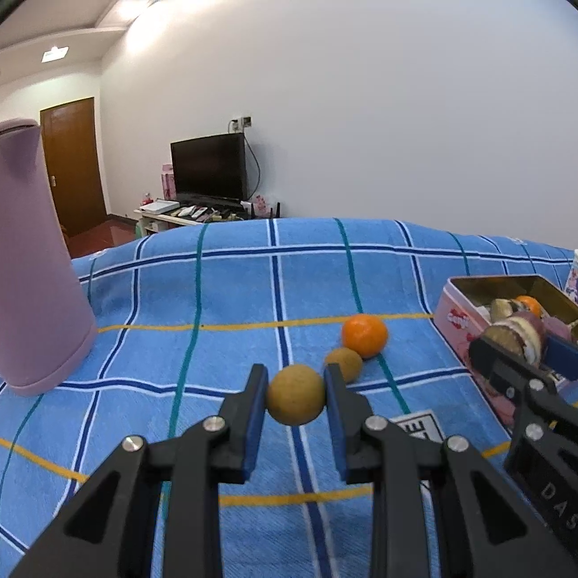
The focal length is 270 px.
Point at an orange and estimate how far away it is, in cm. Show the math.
Location: (363, 332)
Endpoints: (345, 322), (384, 346)
Apparent size = sqrt((384 - 345)**2 + (346 - 322)**2) = 46 px
Physical size ~ 3.7 cm
Distance from the camera = focal length * physical size / apparent size = 270 * 3.7 / 46 = 21.7 cm
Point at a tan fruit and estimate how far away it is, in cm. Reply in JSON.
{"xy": [297, 390], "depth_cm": 10.5}
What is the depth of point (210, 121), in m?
1.588
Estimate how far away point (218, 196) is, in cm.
169.3
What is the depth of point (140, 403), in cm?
16.2
